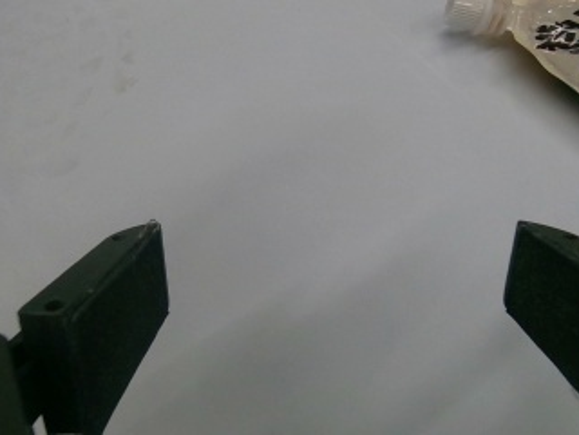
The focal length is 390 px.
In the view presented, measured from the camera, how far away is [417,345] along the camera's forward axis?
0.124m

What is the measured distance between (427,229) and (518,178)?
43 mm

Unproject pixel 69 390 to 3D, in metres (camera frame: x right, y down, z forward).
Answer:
(-0.035, 0.028, 0.063)

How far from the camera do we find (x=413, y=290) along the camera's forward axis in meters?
0.133

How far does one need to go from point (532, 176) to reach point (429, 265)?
58 millimetres

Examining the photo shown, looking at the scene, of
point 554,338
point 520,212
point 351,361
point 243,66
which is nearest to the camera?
point 554,338

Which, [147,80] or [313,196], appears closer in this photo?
[313,196]

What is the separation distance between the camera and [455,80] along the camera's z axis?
183 mm

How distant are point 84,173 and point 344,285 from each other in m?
0.127

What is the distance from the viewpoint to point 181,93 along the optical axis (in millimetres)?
199

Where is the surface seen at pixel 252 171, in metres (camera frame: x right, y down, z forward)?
(-0.016, -0.020, 0.168)

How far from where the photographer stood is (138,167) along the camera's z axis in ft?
0.577

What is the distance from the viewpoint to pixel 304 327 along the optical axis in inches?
5.16

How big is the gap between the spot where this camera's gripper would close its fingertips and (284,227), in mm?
41

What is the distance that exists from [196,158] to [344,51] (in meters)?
0.096

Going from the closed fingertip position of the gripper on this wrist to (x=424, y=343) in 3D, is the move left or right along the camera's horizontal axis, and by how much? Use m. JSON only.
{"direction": "right", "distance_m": 0.032}

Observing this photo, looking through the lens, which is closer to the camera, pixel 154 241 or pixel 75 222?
pixel 154 241

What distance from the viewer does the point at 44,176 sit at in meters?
0.179

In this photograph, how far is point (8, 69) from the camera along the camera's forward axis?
22.5 cm

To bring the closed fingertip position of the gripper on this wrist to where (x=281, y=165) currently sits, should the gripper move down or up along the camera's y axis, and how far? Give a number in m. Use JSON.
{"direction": "up", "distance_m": 0.029}

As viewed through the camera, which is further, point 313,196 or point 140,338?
point 313,196

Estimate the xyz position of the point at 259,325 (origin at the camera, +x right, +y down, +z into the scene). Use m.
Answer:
(-0.010, 0.036, 0.133)

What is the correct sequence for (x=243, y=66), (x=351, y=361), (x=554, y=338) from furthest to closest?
(x=243, y=66)
(x=351, y=361)
(x=554, y=338)

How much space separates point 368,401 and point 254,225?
2.90 inches

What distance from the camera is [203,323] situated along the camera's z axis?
13.5 cm

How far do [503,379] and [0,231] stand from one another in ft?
0.645

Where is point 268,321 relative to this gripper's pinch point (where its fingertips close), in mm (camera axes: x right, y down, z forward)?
(-18, 28, 20)
